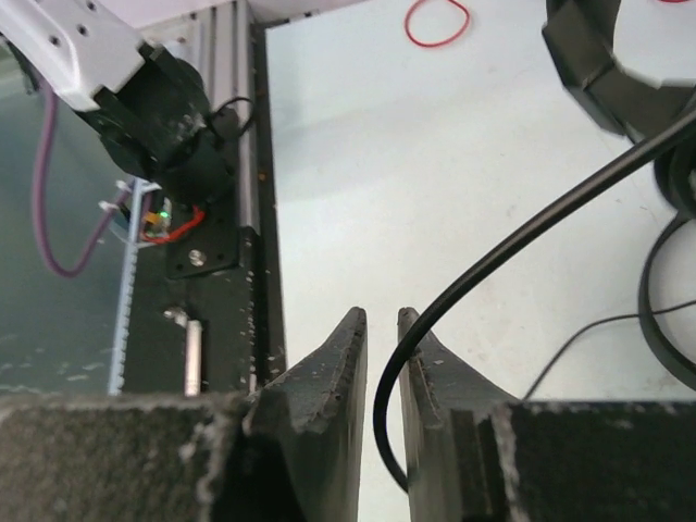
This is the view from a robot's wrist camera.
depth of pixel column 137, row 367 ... 16.0 inches
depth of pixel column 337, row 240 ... 16.5 inches
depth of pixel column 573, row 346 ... 12.8 inches
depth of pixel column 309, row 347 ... 15.0 inches
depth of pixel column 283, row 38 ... 22.6 inches
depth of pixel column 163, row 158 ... 14.8 inches
